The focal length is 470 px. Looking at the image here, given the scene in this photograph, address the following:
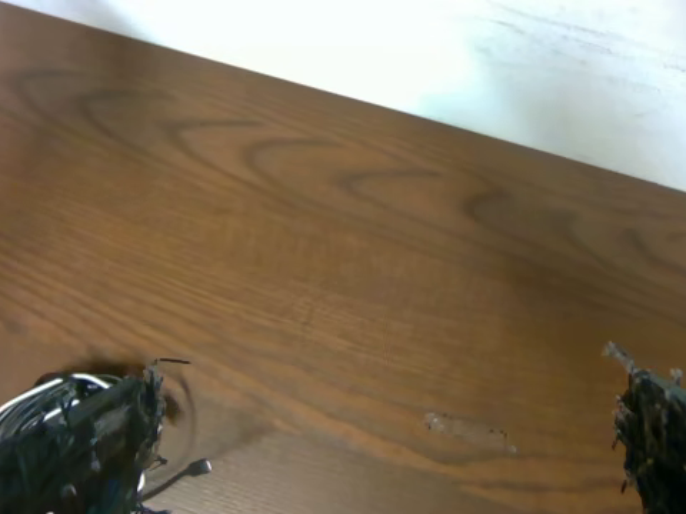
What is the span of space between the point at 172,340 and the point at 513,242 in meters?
0.34

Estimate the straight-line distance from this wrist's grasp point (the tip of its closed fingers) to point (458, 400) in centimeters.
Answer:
33.5

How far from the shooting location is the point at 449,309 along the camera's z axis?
17.08 inches

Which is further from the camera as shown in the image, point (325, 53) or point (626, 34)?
point (325, 53)

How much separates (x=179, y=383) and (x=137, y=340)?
0.189 feet

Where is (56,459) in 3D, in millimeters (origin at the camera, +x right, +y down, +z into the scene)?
(-38, 27, 65)

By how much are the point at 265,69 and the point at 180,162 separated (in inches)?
5.75

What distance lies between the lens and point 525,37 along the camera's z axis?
1.255ft

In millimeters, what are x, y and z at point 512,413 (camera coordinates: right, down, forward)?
(149, 137, 396)

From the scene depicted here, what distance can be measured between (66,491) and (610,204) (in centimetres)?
51.9

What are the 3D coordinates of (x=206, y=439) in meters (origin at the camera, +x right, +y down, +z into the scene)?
(-0.115, 0.155, 0.403)

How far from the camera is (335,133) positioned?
20.26 inches

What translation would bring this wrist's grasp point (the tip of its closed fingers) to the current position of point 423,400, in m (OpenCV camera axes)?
(0.064, 0.092, 0.310)

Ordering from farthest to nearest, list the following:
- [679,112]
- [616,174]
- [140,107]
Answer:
[140,107] → [616,174] → [679,112]

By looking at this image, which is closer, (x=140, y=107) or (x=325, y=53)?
(x=325, y=53)

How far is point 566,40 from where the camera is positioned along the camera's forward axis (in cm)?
36.9

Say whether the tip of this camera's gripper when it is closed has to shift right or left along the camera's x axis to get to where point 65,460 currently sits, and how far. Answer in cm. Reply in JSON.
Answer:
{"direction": "left", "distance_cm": 4.5}

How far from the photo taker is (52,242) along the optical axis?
479mm

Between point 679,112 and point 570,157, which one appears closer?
point 679,112

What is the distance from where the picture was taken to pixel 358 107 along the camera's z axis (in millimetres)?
526

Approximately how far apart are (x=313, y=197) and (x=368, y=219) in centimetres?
6.1

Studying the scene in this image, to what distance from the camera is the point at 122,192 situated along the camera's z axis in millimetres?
498

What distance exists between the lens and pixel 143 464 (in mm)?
90

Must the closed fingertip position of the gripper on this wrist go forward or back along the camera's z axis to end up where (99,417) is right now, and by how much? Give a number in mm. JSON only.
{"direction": "back", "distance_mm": 18}

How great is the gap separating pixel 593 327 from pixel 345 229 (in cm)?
25.7

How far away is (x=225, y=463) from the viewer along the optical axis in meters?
0.40

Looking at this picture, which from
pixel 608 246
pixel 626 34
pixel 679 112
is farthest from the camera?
pixel 608 246
